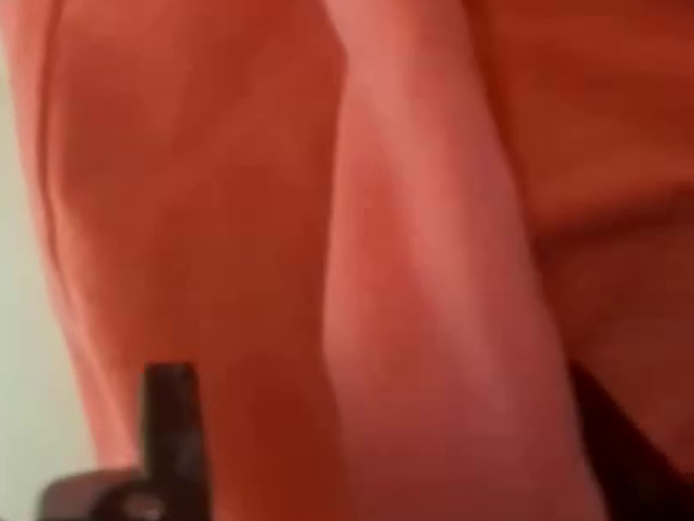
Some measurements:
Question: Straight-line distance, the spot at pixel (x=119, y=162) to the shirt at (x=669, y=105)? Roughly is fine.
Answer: 7 centimeters

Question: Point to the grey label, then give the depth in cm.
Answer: No grey label in view, so I can't say.

